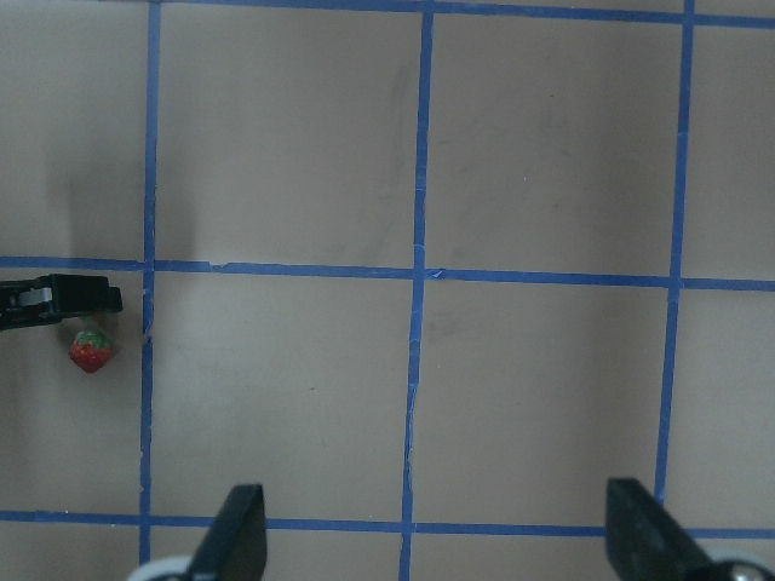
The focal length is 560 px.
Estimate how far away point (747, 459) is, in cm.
52.7
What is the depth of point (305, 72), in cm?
49.8
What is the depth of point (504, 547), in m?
0.53
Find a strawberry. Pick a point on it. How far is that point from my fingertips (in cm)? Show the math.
Where the fingertips would meet: at (431, 494), depth ≈ 16.0 cm
Strawberry: at (90, 350), depth ≈ 48.0 cm
Ahead = object depth - fingertip depth = 48.0 - 16.0 = 32.0 cm
Right of the fingertips ≈ -26.8 cm
Down from the fingertips ≈ -0.8 cm
Distance = sqrt(ahead^2 + right^2 + down^2) = sqrt(32.0^2 + (-26.8)^2 + (-0.8)^2) = 41.7 cm
